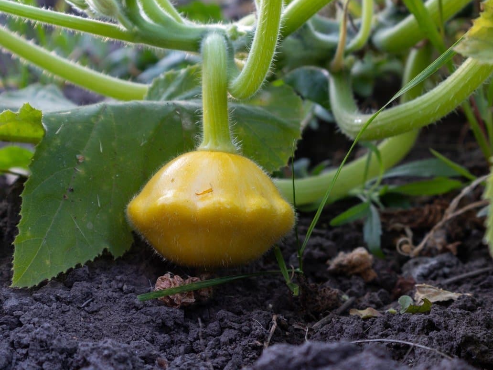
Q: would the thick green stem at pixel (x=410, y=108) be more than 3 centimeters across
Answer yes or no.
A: no
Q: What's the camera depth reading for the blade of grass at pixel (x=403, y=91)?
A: about 50.8 centimeters
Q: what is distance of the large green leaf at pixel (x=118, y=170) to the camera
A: about 55.7 centimeters
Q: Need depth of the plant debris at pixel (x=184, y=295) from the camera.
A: about 51.1 centimeters
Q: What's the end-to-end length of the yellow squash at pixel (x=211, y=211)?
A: about 9.6 centimeters
